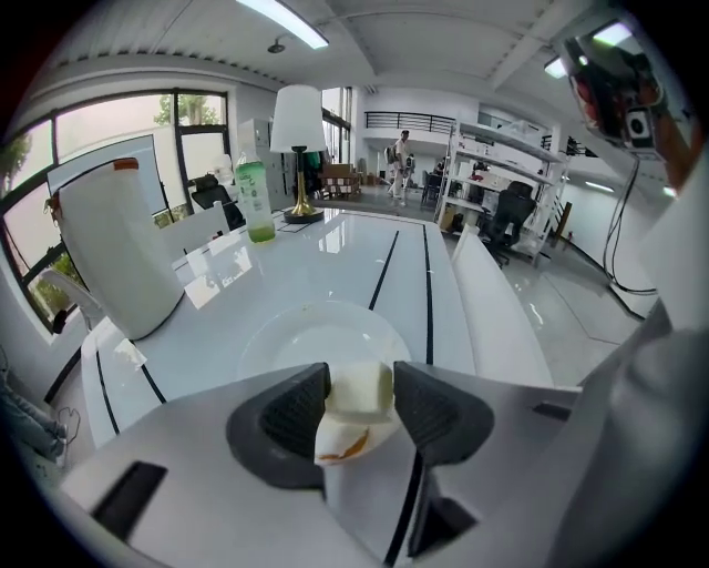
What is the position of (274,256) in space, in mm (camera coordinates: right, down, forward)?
(-153, -49, 289)

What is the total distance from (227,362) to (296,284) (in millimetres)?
129

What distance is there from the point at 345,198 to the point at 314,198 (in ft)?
2.73

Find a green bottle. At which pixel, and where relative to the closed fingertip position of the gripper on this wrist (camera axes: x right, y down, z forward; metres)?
(257, 199), offset (-0.207, -0.222, 0.177)

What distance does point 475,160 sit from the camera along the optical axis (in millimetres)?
2130

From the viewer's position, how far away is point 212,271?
24.8 centimetres

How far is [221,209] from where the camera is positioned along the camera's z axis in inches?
20.76

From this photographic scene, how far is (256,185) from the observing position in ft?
0.89

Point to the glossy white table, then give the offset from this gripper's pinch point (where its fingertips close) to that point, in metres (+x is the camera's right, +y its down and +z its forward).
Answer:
(366,250), offset (0.009, -0.117, 0.208)

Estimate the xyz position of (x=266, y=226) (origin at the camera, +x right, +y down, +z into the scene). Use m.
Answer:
(-0.196, -0.122, 0.328)

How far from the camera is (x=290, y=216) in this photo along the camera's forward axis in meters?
0.46

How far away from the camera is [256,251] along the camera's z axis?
1.013 ft

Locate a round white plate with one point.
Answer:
(299, 333)

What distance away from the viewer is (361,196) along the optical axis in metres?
4.16

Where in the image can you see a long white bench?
[500,323]

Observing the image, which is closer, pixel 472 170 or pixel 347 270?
pixel 347 270

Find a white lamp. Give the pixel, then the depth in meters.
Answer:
[299,138], 0.318 meters

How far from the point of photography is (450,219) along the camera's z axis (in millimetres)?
2368

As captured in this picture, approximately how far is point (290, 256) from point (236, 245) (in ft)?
0.56

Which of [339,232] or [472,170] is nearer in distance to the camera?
[339,232]

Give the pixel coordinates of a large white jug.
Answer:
[117, 250]

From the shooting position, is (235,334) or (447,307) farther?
(447,307)

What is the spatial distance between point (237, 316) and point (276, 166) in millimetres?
3340
